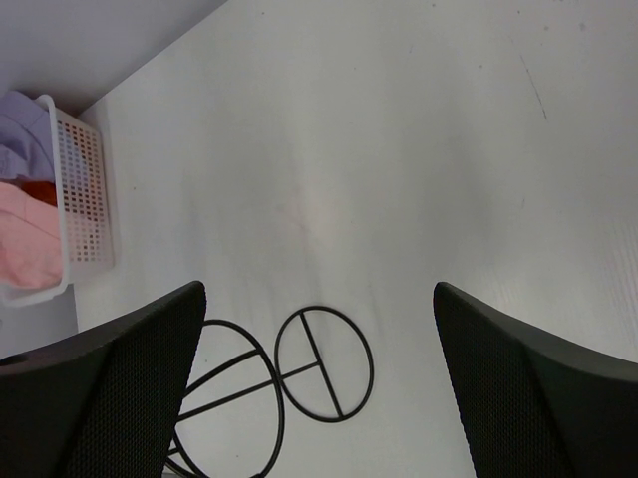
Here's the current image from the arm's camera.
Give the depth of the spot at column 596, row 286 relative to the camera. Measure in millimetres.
Depth: 342 millimetres.

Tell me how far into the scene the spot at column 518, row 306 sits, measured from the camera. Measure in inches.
Roughly 14.7 inches.

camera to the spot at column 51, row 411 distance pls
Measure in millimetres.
The camera is 65 millimetres from the spot at column 51, row 411.

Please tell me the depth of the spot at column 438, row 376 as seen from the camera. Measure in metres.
I'd say 0.414 metres.

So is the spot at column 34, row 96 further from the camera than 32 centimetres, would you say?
Yes.

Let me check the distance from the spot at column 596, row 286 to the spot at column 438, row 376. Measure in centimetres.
About 17.5 centimetres, straight-line.

